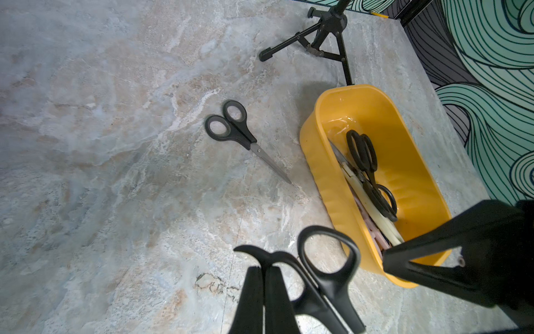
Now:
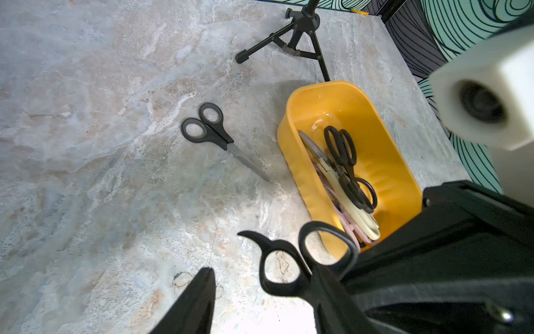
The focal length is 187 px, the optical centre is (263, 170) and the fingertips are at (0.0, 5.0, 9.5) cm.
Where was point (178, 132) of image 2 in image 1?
[202, 129]
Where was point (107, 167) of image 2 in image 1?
[132, 161]
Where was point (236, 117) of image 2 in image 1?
[259, 116]
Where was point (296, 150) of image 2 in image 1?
[323, 153]
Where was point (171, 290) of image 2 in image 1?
[193, 291]
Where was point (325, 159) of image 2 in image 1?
[347, 164]
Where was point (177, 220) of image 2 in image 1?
[200, 219]
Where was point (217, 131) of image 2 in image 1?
[241, 130]
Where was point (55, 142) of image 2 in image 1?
[80, 133]
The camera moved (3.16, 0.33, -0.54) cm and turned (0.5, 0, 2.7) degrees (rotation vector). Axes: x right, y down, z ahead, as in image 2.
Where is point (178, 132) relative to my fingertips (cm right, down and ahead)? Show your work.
In image 1: (202, 129)
Lens distortion: small
With the camera's turn undone = (202, 129) rotated by (-0.5, 0, -2.7) degrees = (200, 134)
Shift in x = 200 − 178 = 22 px
Pixels from centre = 200 − 263 = -63 px
Depth = (focal length × move right − pixels from centre × move ahead) / shift = (187 × 3.16 − (-63) × (-0.54)) / 22 = (590.92 − 34.02) / 22 = 556.9 / 22 = 25.3 cm
Right of the camera ≈ -11.5 cm
Down from the camera ≈ -4.8 cm
Offset = (right, down, depth) − fingertips = (-11.5, -4.8, 25.3) − (0.0, 5.0, 9.5) = (-11.5, -9.8, 15.8) cm
Between the fingers? no
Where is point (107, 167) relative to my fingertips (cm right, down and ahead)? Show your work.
In image 1: (132, 161)
Lens distortion: small
With the camera's turn undone = (132, 161) rotated by (-0.5, 0, -2.7) degrees = (132, 169)
Shift in x = 132 − 107 = 25 px
Pixels from centre = 132 − 263 = -131 px
Depth = (focal length × move right − pixels from centre × move ahead) / shift = (187 × 3.16 − (-131) × (-0.54)) / 25 = (590.92 − 70.74) / 25 = 520.18 / 25 = 20.8 cm
Right of the camera = (x − centre x) × depth / focal length = (107 − 263) × 20.8 / 187 = -17.4 cm
Down from the camera = (y − centre y) × depth / focal length = (167 − 170) × 20.8 / 187 = -0.3 cm
Offset = (right, down, depth) − fingertips = (-17.4, -0.3, 20.8) − (0.0, 5.0, 9.5) = (-17.4, -5.3, 11.3) cm
Between the fingers? no
